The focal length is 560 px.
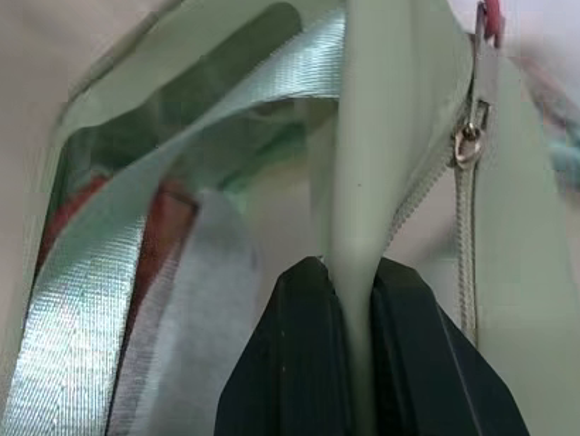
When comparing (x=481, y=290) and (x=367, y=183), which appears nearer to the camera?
(x=367, y=183)

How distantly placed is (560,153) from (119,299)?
1.629ft

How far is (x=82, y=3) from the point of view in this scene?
349 mm

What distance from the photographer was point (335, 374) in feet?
0.211

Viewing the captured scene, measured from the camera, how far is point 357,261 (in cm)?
8.2

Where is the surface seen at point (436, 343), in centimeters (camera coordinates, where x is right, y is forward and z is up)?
(1.8, 7.0, -1.6)

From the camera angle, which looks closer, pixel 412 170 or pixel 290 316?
pixel 290 316

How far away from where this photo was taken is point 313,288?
7.9 cm

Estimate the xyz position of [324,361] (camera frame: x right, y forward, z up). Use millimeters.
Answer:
(4, 66, -17)

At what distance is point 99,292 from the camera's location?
0.137 meters

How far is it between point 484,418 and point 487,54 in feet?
0.325

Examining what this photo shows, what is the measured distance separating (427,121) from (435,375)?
0.060 meters

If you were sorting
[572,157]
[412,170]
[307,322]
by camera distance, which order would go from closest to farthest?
1. [307,322]
2. [412,170]
3. [572,157]

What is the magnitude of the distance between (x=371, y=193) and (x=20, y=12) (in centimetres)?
31.3

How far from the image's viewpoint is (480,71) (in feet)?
0.429

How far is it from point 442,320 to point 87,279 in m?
0.094

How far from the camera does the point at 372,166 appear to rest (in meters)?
0.092

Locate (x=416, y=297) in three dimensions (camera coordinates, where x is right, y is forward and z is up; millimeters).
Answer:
(18, 78, -11)

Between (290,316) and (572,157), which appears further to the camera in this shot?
(572,157)

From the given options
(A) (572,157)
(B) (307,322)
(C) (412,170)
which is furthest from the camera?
(A) (572,157)

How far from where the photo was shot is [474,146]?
12.5 centimetres

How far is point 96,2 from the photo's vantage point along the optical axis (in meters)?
0.355
